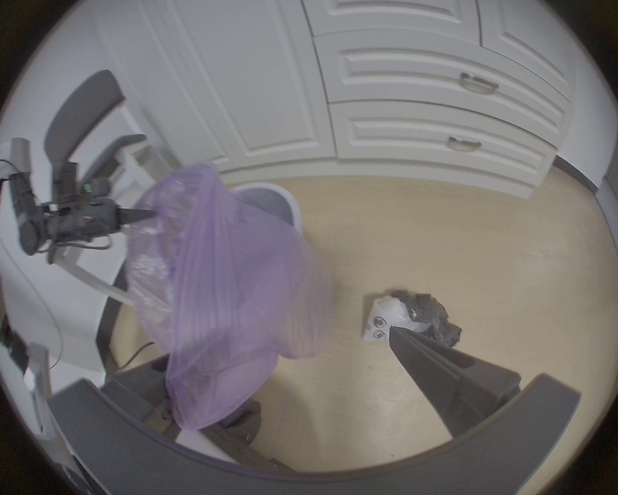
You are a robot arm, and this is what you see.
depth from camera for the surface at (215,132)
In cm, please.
51.1 centimeters

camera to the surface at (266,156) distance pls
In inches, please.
22.9 inches

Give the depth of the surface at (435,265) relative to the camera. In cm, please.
34.7 centimeters

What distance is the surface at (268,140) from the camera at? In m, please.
0.519 meters

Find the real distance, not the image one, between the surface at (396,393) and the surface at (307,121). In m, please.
0.716 meters

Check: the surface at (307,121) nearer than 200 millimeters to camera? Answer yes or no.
No

